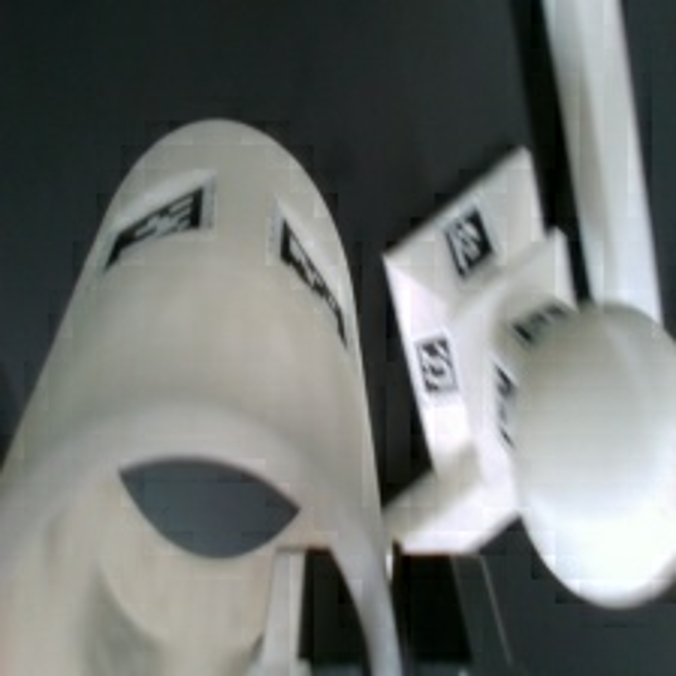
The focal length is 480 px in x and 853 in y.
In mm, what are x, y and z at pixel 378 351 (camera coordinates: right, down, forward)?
(21, 6, 284)

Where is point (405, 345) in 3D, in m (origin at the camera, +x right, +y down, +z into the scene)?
(0.037, 0.004, 0.280)

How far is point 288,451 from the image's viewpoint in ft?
0.254

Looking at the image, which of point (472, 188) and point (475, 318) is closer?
point (475, 318)

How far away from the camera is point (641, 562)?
15.5 centimetres

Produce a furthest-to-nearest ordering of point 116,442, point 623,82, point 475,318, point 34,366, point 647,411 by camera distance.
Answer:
point 34,366 > point 623,82 > point 475,318 > point 647,411 > point 116,442

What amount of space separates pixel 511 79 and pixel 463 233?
57 millimetres

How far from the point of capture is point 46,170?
25.2 centimetres

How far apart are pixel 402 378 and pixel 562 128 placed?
0.403ft

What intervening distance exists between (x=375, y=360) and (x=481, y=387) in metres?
0.073

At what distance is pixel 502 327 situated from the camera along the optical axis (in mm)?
218

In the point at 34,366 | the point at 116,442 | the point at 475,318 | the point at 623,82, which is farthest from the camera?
the point at 34,366

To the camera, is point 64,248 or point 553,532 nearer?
point 553,532

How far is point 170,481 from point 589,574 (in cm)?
22.1

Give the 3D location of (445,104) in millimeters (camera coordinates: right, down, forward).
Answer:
(57, -72, 268)

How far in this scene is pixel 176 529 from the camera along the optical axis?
287 millimetres

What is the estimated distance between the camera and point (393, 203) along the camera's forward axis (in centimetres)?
27.3

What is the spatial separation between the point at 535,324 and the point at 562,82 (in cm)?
10.7

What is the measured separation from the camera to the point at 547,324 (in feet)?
0.637

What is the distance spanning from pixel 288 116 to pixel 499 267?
123mm

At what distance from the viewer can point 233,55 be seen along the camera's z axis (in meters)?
0.253

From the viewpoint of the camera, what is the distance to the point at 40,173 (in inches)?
9.90
